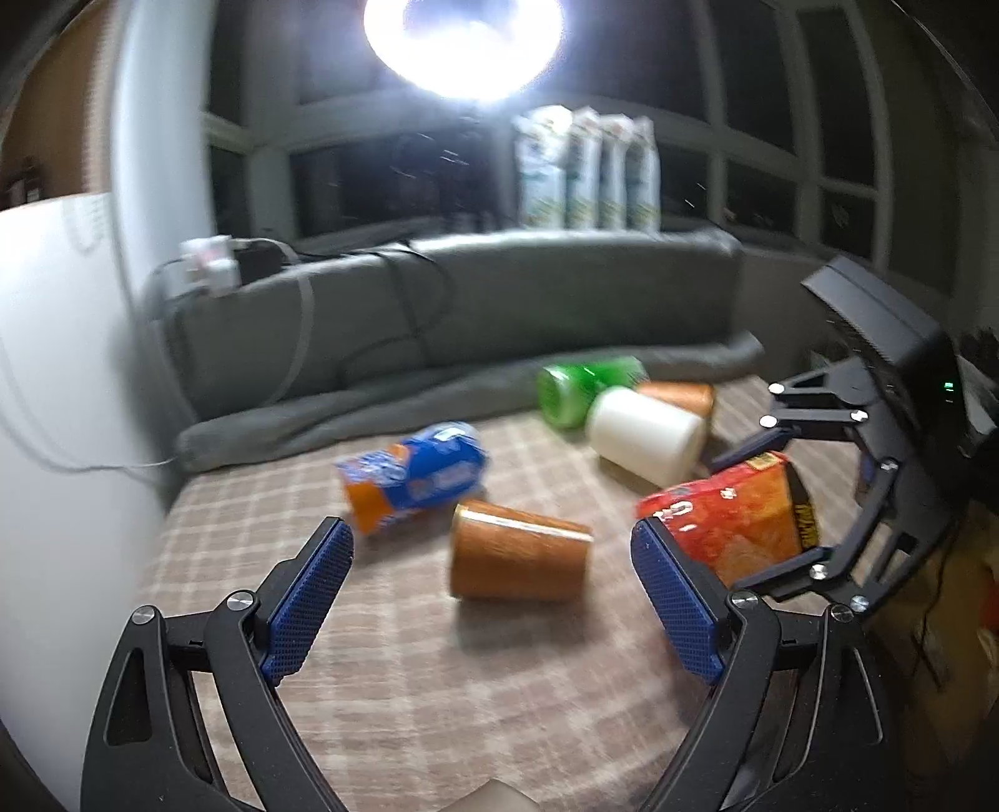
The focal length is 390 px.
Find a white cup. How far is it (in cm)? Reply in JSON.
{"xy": [650, 435], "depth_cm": 31.2}
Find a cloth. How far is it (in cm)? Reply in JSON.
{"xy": [437, 675], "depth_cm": 20.2}
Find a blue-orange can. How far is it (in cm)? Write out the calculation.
Position in the image: (413, 475)
Edges: (347, 500), (483, 449)
Size in the image = √((483 - 347)² + (500 - 449)²) = 145 px
Actual size ≈ 11.9 cm
Distance = focal length × actual size / size in the image = 390 × 11.9 / 145 = 32.0 cm
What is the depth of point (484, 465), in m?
0.33
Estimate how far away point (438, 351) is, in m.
0.46
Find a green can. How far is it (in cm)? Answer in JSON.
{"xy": [587, 388], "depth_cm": 40.4}
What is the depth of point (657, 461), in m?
0.30
